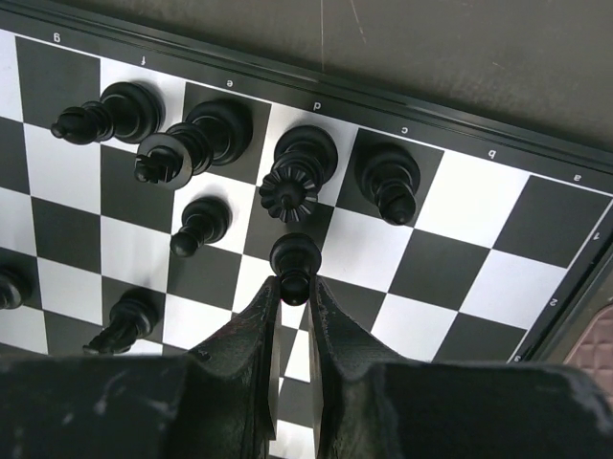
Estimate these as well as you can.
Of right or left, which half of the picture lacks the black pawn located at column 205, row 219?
Right
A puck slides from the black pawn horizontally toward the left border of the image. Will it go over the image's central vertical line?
No
